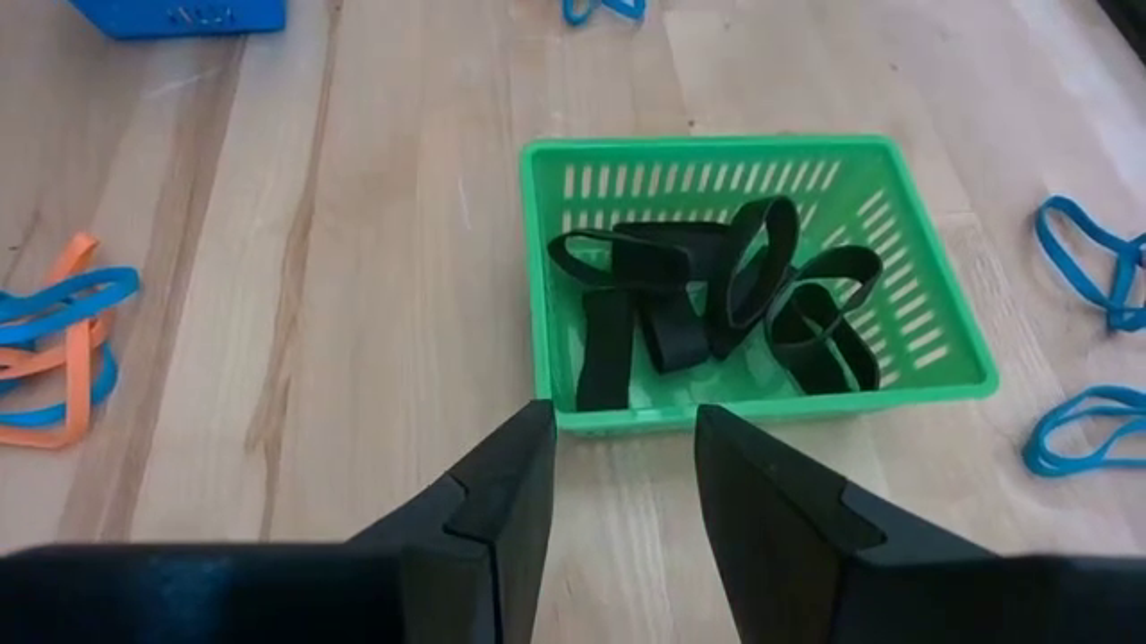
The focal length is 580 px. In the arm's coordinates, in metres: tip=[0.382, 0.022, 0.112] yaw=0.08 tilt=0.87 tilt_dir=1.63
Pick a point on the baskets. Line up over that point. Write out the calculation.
Baskets: at (932, 313)
Where the gripper would land: (599, 531)
Error right in the picture ≈ 0.119 m
Error up in the picture ≈ 0.069 m
Picture right, in the arm's axes = (cos(yaw), sin(yaw)) = (cos(0.08), sin(0.08)) = (0.997, 0.080)
Picture up, in the arm's axes = (-sin(yaw), cos(yaw)) = (-0.080, 0.997)
Move = error right × picture right + error up × picture up = 0.119 × (0.997, 0.080) + 0.069 × (-0.080, 0.997) = (0.113, 0.078) m
Target = tip + move = (0.382, 0.022) + (0.113, 0.078) = (0.495, 0.100) m
Distance to move = √(0.113² + 0.078²) = 0.137 m
Lined up before moving (within 0.02 m)? 0.137 ≥ 0.02, so no
